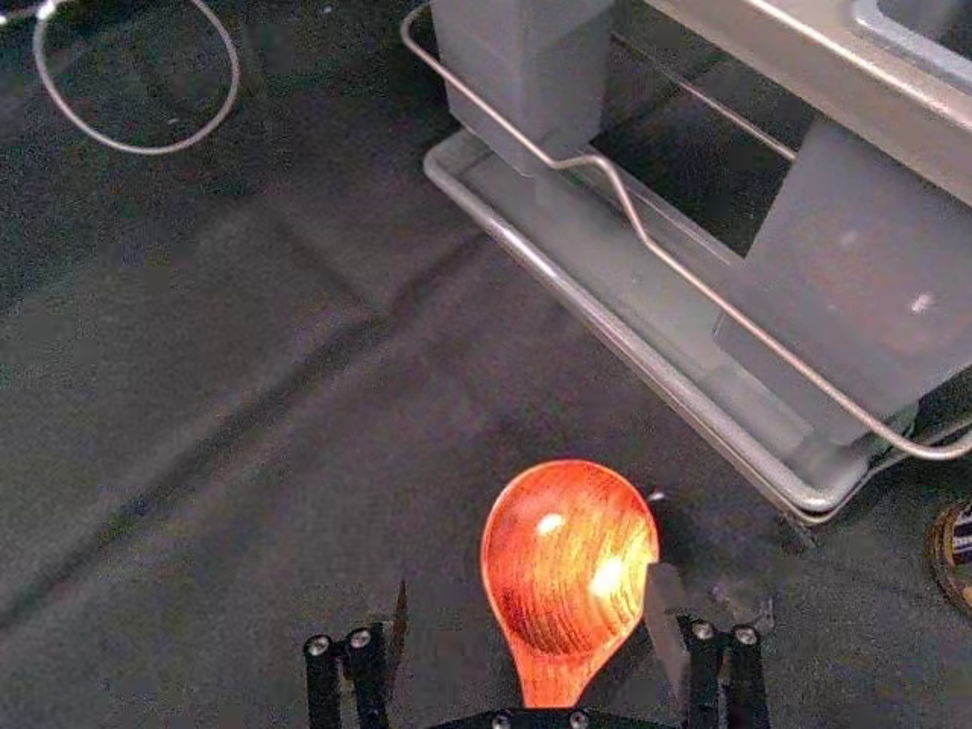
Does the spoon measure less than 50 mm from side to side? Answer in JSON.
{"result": false}
